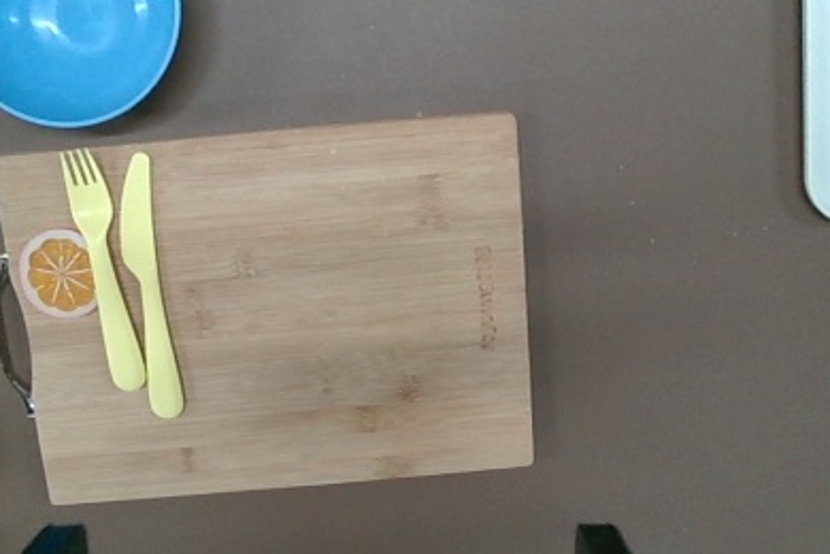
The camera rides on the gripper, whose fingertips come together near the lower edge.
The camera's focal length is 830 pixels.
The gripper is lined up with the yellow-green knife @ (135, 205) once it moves 14.8 centimetres left and 4.7 centimetres up.
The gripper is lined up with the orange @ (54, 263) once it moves 20.1 centimetres left and 1.0 centimetres up.
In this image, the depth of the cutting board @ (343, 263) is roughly 53.1 centimetres.
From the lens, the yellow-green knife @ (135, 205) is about 51.8 centimetres away.
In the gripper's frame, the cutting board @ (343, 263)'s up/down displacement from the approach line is 0.9 centimetres up.
